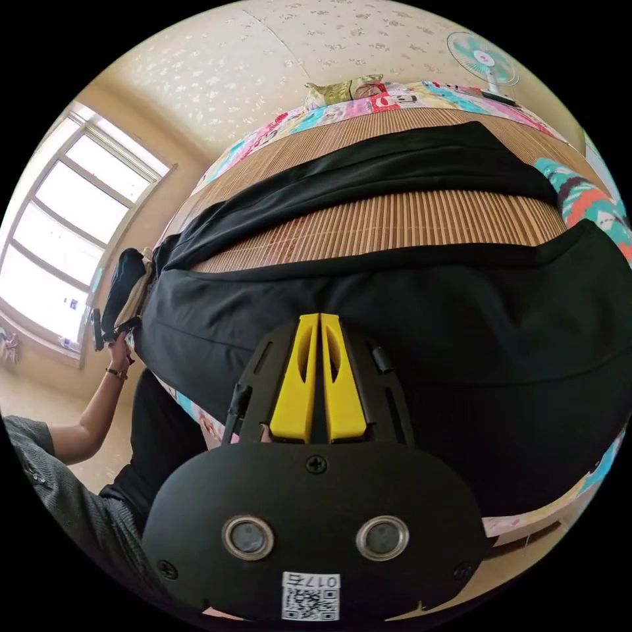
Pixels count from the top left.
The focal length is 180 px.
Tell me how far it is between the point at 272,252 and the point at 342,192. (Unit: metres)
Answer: 0.162 metres.
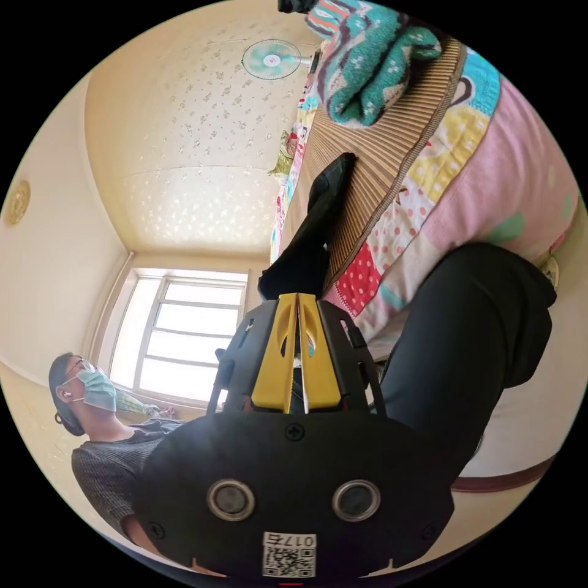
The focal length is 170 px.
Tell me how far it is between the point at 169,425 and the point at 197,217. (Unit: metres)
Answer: 2.804 metres.
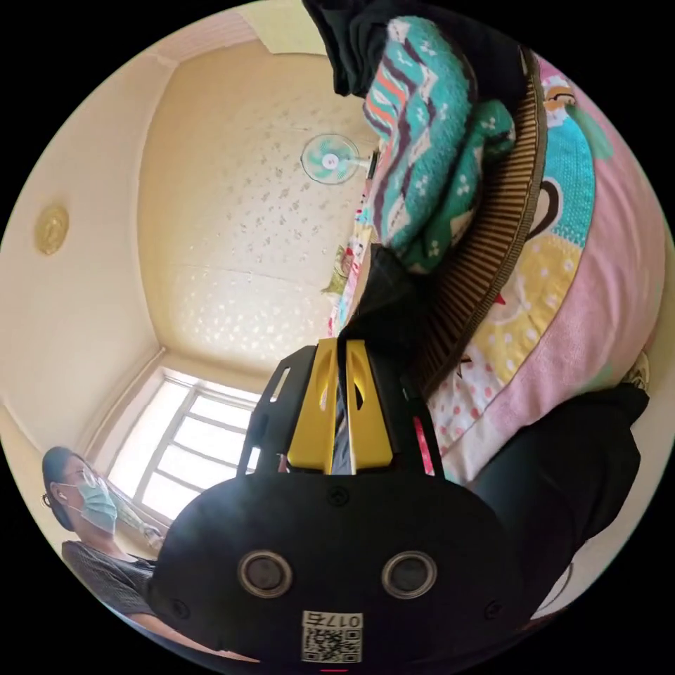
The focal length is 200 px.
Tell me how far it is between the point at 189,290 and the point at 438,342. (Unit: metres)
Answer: 2.831 metres.
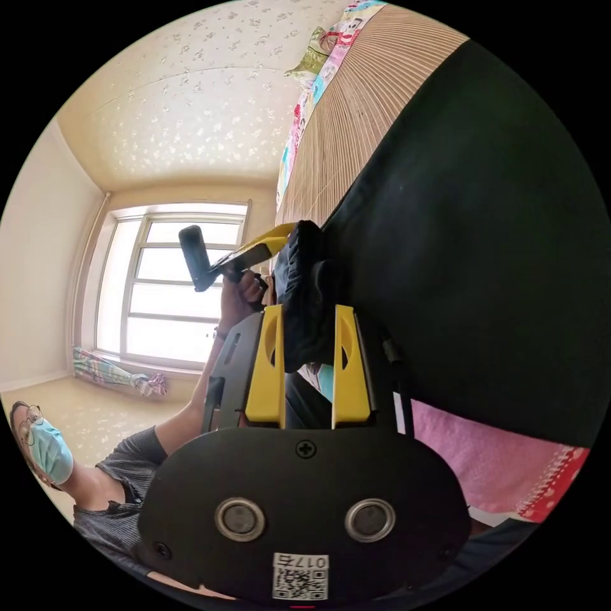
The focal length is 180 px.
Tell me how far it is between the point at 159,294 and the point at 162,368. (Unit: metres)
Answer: 0.935 metres.
